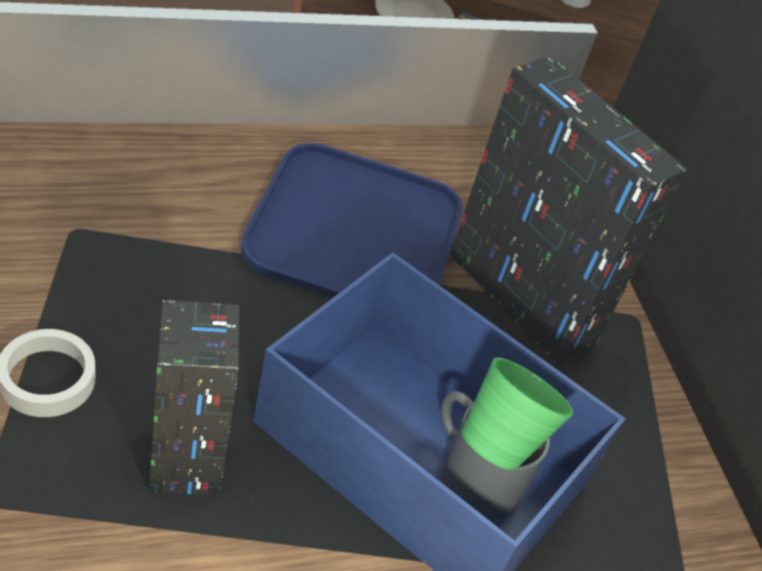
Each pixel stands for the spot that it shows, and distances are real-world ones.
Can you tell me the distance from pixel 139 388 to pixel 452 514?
1.195 feet

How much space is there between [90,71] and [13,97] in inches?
3.96

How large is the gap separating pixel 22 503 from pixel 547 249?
608mm

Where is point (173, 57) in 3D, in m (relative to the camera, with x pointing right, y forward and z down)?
(-0.258, 1.352, -0.285)

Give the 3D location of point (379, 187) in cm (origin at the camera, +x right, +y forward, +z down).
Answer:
(-0.2, 141.5, -12.9)

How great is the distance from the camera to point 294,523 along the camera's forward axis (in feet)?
3.473

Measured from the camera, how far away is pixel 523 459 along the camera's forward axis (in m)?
1.016

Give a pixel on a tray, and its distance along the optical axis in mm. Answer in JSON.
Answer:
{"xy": [347, 220], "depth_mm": 1361}

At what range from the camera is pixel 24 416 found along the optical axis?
1083mm

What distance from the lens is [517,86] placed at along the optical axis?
1154 mm

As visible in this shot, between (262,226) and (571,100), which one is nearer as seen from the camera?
(571,100)

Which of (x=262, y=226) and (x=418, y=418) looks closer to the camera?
(x=418, y=418)

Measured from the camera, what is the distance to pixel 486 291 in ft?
4.343

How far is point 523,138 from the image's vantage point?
1176mm

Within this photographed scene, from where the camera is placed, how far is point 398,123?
1514 mm

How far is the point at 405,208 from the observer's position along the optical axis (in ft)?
4.579

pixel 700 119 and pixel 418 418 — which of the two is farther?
pixel 700 119

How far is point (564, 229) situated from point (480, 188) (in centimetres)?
13.1
